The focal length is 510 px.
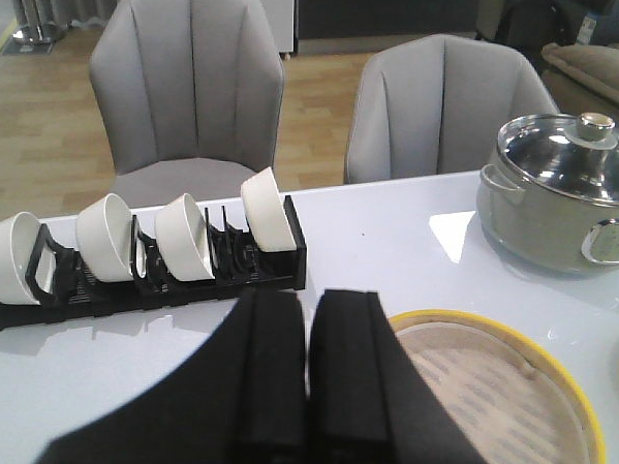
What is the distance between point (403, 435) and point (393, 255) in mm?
708

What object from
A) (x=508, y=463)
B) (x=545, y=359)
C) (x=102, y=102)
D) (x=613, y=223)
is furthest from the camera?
(x=102, y=102)

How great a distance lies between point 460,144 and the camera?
109.3 cm

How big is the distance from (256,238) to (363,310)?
56.2cm

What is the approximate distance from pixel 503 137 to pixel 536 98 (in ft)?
1.081

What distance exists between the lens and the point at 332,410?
0.078 m

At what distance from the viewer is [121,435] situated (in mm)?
66

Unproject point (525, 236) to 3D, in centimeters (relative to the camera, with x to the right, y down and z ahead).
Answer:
(30.4, 0.6, 71.9)

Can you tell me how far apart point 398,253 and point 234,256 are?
0.817 feet

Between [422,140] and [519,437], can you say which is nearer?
[519,437]

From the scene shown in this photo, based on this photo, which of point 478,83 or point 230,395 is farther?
point 478,83

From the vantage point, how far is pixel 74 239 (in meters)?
0.753

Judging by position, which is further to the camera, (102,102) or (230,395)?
(102,102)

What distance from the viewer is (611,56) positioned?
1628 millimetres

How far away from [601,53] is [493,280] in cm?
132.1

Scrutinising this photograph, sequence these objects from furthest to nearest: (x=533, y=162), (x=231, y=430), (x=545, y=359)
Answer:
(x=533, y=162) > (x=545, y=359) > (x=231, y=430)

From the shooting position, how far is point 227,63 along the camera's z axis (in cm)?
137.3

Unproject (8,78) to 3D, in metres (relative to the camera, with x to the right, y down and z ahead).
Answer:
(-1.927, -0.988, 3.237)

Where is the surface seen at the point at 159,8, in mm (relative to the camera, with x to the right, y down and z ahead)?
(-398, -593, 1333)

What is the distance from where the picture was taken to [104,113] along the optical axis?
4.427 ft

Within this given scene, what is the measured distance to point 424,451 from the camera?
70 mm

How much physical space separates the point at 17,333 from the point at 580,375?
2.250 ft

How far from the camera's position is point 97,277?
64.0 centimetres
